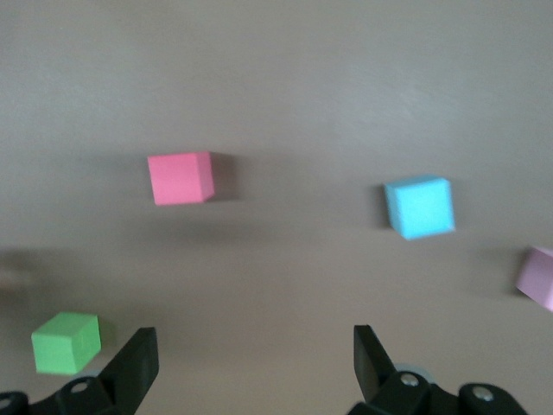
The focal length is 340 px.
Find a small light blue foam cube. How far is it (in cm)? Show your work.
Location: (419, 201)
Opposite edges: (389, 212), (451, 201)
Apparent size = sqrt((451 - 389)**2 + (212 - 201)**2) = 63 px
Actual size ~ 7.3 cm
Depth = focal length * actual size / apparent size = 340 * 7.3 / 63 = 39.4 cm
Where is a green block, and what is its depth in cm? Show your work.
Location: (66, 343)
Opposite edges: (66, 313), (66, 373)
Apparent size = 373 - 313 = 60 px
Actual size ~ 8.8 cm
Depth = focal length * actual size / apparent size = 340 * 8.8 / 60 = 49.9 cm
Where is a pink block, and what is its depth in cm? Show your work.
Location: (181, 177)
Opposite edges: (179, 154), (183, 203)
Apparent size = sqrt((183 - 179)**2 + (203 - 154)**2) = 49 px
Actual size ~ 5.8 cm
Depth = focal length * actual size / apparent size = 340 * 5.8 / 49 = 40.2 cm
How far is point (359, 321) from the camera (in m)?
0.487
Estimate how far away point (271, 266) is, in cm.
48.0
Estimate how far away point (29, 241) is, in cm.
49.9
